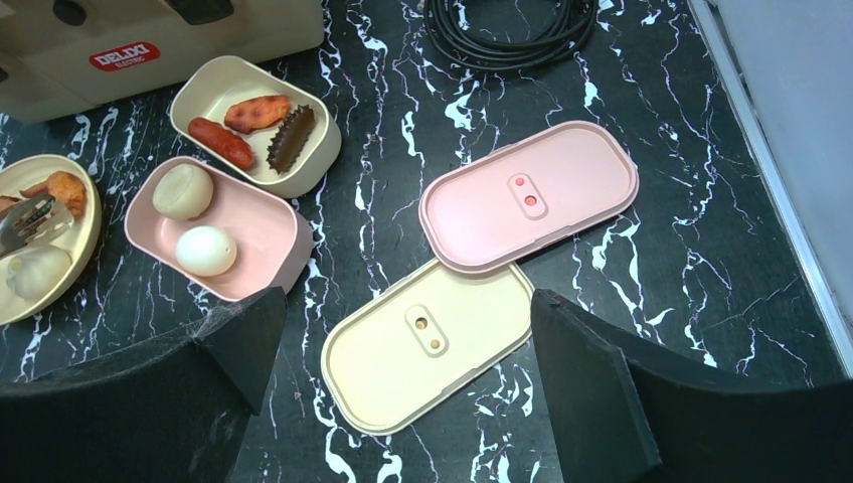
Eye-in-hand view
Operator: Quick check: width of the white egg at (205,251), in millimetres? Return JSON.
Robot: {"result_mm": 52}
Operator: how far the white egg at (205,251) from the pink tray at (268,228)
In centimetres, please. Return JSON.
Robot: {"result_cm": 6.2}
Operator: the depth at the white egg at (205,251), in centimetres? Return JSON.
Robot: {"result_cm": 39.0}
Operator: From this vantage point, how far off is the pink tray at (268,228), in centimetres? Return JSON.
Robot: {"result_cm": 43.0}
